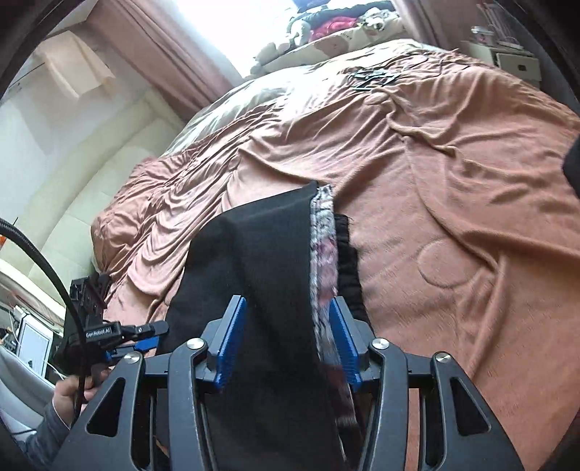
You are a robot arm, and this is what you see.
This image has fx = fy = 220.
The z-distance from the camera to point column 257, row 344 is 190 millimeters.
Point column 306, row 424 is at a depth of 129 millimeters.
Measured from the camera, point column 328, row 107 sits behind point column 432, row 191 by 214 millimeters.
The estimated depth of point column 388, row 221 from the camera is 221 millimeters.
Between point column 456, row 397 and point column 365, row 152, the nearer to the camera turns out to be point column 456, row 397.
